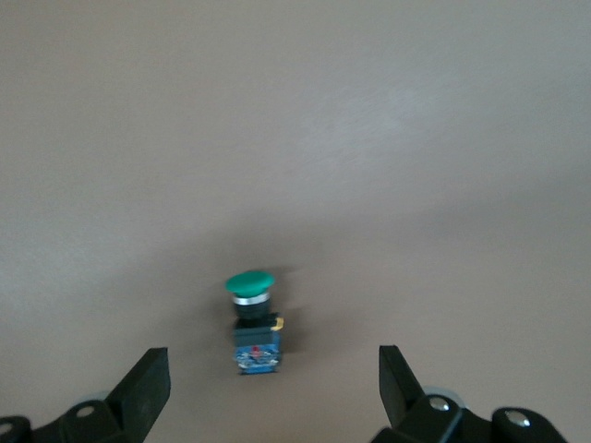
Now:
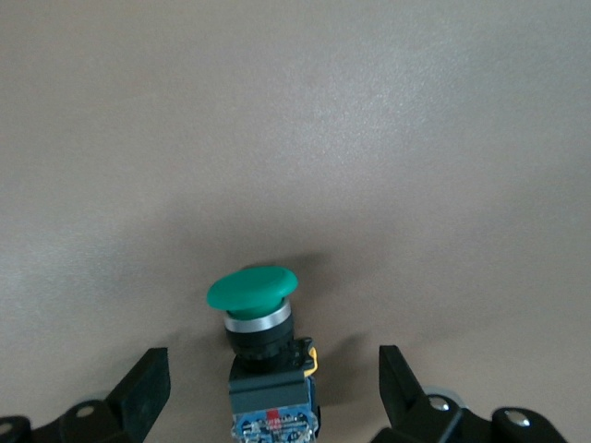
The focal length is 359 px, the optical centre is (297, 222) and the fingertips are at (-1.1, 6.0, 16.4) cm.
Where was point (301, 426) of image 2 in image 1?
[269, 355]
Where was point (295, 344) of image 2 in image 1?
[270, 312]
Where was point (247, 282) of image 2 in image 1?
[246, 278]
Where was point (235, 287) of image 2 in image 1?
[239, 280]
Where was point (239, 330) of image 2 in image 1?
[240, 303]
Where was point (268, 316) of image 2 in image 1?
[256, 295]
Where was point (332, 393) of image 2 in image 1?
[290, 344]
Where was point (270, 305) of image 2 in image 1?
[257, 290]
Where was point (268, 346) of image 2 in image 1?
[255, 311]
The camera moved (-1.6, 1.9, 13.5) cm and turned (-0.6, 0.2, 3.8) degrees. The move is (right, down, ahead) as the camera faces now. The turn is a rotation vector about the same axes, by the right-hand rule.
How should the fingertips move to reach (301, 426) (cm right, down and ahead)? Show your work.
Same point in image 1: (269, 355)
Lens distortion: small
With the camera's turn undone = (269, 355) rotated by (0.6, -0.2, -3.8) degrees = (277, 352)
Parallax in y = 352 - 426 = -74 px
Pixels from centre = 352 - 222 = 130 px
Depth = (focal length * move down - pixels from centre * move ahead) / parallax = (359 * 1.9 - 130 * 13.5) / (-74) = (682.1 - 1755) / (-74) = -1072.9 / (-74) = 14.5 cm
Right of the camera = (x - centre x) * depth / focal length = (301 - 297) * 14.5 / 359 = 0.2 cm
Down from the camera = (y - centre y) * depth / focal length = (426 - 222) * 14.5 / 359 = 8.2 cm
Offset = (right, down, depth) - fingertips = (0.2, 8.2, 14.5) - (-1.1, 6.0, 16.4) = (1.3, 2.2, -1.9) cm
Between the fingers? no
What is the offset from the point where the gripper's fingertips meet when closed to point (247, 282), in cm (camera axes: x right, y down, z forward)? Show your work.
Same point in image 1: (246, 278)
Lens distortion: small
With the camera's turn undone = (246, 278) rotated by (0.6, -0.2, -3.8) degrees = (249, 277)
Parallax in y = 277 - 282 = -5 px, too small to triangulate
Estimated depth ≈ 15.7 cm
Right of the camera = (x - centre x) * depth / focal length = (247 - 297) * 15.7 / 359 = -2.2 cm
Down from the camera = (y - centre y) * depth / focal length = (282 - 222) * 15.7 / 359 = 2.6 cm
Offset = (right, down, depth) - fingertips = (-2.2, 2.6, 15.7) - (-1.1, 6.0, 16.4) = (-1.1, -3.4, -0.7) cm
Between the fingers? no
